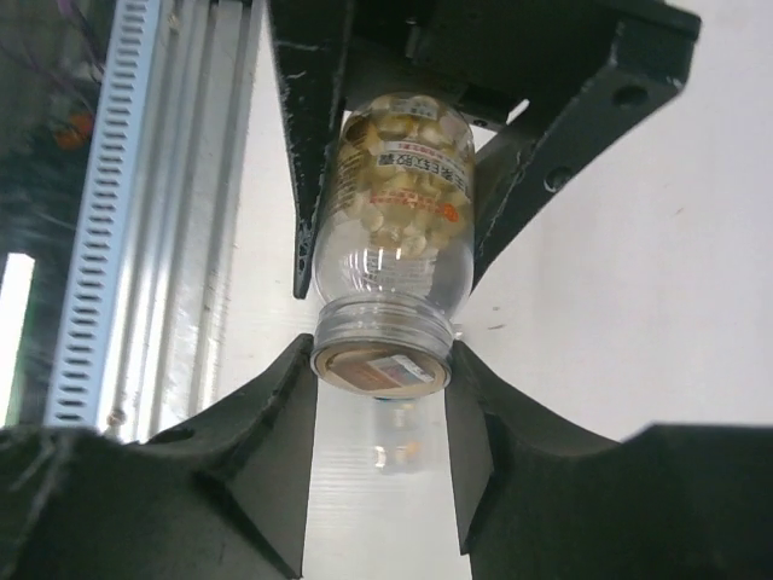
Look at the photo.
Wider than 0.03 m? I mean the bottle. Answer: yes
How much length does the bottle have? In m, please. Answer: 0.097
